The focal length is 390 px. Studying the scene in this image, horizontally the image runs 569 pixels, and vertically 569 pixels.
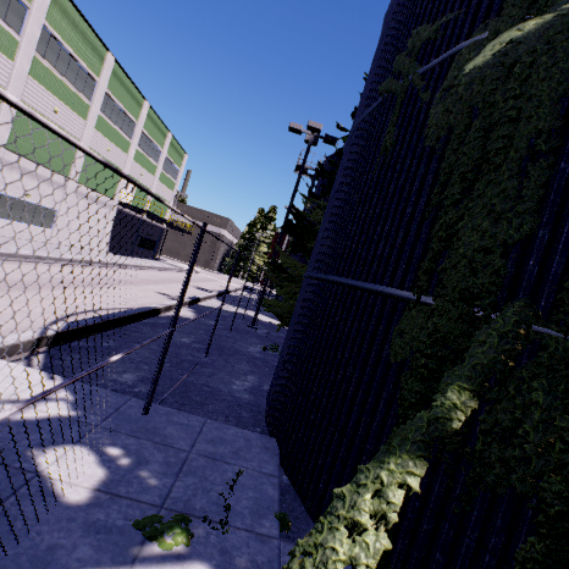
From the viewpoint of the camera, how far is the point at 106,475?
4251 millimetres

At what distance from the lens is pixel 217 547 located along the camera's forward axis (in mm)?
3650

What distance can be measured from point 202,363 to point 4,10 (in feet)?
74.7

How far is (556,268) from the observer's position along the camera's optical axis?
313 centimetres

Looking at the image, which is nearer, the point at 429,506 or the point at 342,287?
the point at 429,506

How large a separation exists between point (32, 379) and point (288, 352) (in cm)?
409

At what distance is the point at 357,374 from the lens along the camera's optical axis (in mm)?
4739

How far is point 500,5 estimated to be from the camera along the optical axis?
4.32 metres

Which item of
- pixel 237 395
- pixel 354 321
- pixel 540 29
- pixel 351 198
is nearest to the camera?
pixel 540 29

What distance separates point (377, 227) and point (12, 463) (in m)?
4.90

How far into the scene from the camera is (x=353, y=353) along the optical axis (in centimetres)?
495

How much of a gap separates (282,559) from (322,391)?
2.10 metres

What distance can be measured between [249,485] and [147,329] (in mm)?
9398

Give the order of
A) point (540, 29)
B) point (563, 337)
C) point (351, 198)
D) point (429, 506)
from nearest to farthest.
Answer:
point (540, 29)
point (563, 337)
point (429, 506)
point (351, 198)

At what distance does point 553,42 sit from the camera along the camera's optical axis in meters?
3.49

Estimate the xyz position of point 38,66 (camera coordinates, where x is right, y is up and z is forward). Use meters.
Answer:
(-14.51, 12.92, 24.07)

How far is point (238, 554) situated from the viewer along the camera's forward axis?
3630mm

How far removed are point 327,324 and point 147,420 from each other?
3.00 meters

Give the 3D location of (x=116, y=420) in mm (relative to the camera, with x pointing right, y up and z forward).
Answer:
(-2310, -1892, 5526)

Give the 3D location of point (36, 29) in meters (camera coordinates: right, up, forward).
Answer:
(-13.85, 14.27, 22.78)

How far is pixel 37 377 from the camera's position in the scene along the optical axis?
6.15m

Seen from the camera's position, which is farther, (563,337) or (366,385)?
(366,385)
